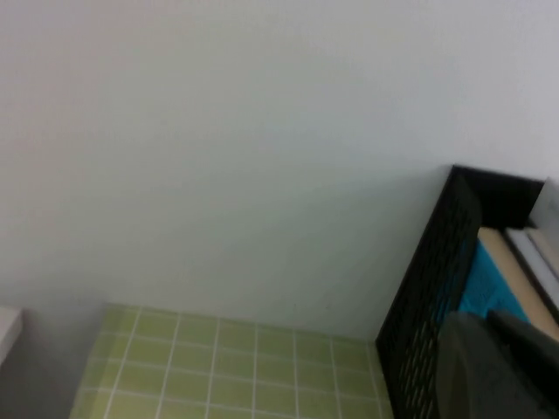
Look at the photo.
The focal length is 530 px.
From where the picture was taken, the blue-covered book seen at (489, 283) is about 45.7 centimetres away.
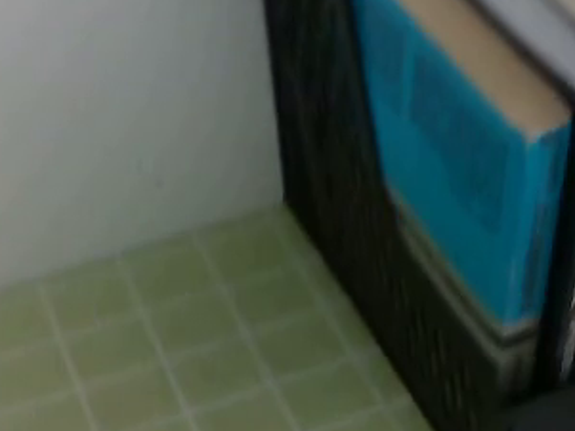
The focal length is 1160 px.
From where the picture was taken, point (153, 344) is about 64.7 centimetres away.
